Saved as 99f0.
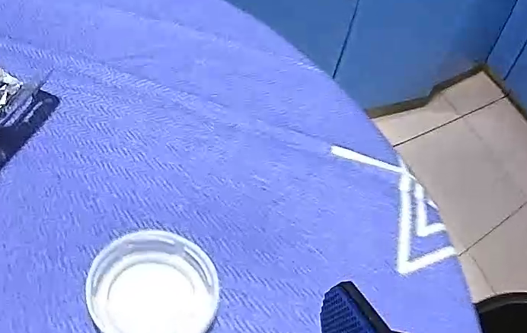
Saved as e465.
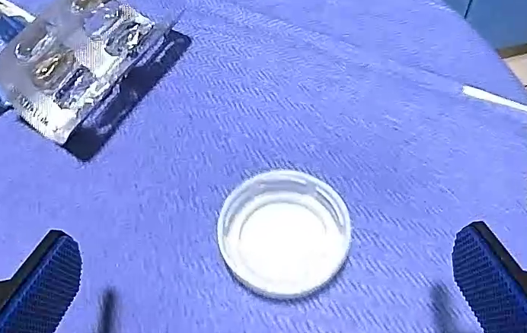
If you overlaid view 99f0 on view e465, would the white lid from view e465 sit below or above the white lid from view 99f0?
above
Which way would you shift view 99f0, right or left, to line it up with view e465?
right
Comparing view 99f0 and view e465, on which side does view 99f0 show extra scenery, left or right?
right
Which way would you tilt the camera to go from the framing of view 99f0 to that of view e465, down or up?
down
